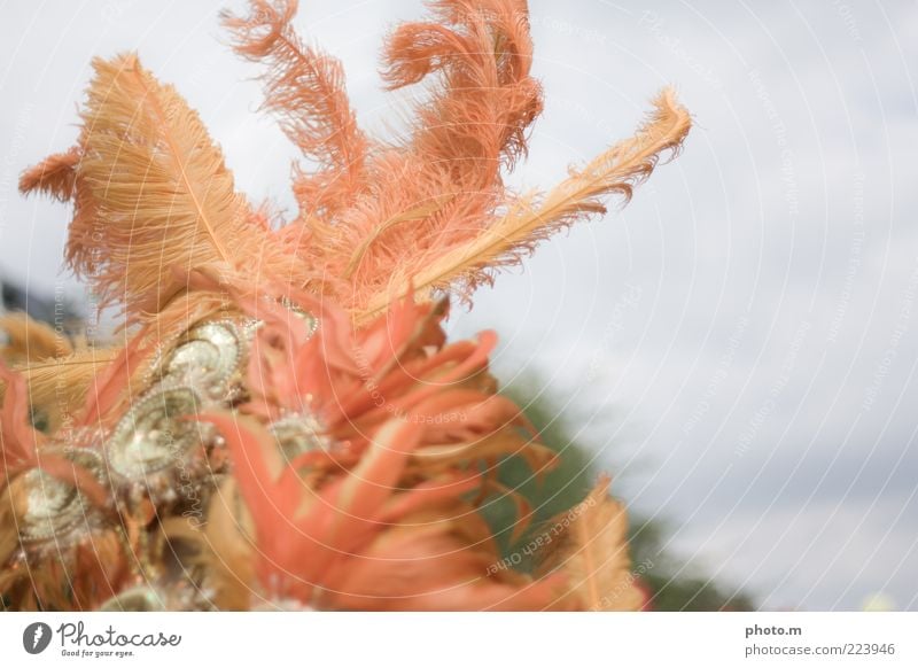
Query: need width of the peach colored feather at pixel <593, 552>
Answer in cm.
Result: Approx. 8.7 cm.
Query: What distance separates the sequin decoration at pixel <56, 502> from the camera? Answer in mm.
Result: Approx. 1557 mm.
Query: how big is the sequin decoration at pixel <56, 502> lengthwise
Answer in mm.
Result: Approx. 103 mm.
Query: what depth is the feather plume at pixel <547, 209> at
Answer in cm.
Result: Approx. 161.0 cm.
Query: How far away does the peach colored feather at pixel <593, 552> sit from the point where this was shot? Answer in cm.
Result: Approx. 157.9 cm.
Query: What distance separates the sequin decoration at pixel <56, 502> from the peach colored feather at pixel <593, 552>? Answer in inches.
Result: Approx. 19.4 in.
